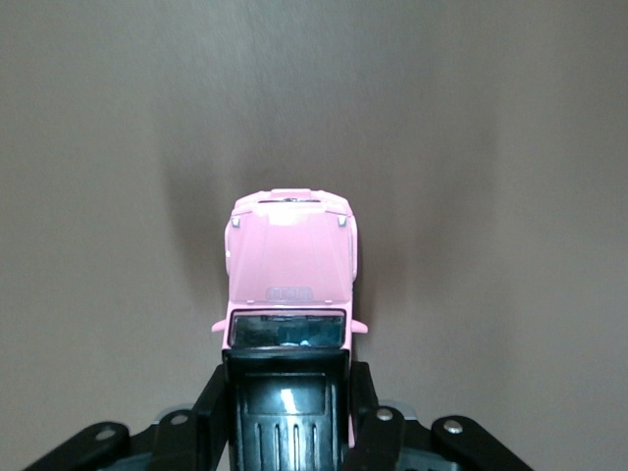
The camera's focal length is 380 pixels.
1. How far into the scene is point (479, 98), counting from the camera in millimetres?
~150 mm
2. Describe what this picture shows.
A pink toy car with a black roof is seen from above between two black gripper fingers, with a plain grey surface behind it.
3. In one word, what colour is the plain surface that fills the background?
Grey
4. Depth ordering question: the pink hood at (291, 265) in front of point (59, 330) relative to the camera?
yes
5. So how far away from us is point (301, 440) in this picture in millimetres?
~134 mm
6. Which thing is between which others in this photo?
The pink and black toy car is between the two black gripper fingers.
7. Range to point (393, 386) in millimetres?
~173 mm
